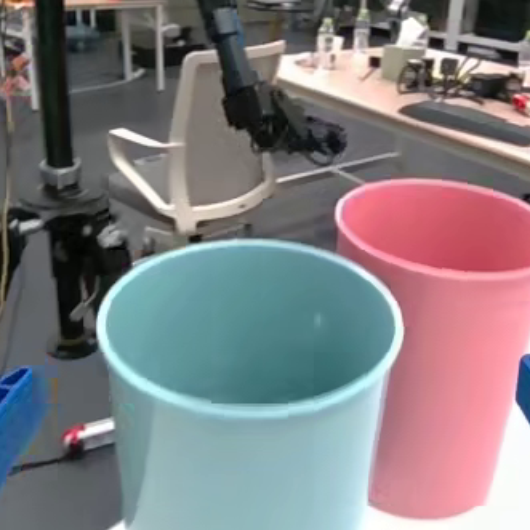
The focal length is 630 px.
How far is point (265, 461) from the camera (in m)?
0.28
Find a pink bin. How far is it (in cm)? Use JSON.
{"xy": [445, 343], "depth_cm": 41.2}
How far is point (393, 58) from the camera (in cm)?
237.2
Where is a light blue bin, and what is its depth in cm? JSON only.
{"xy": [248, 439], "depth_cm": 27.8}
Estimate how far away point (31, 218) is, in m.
0.69
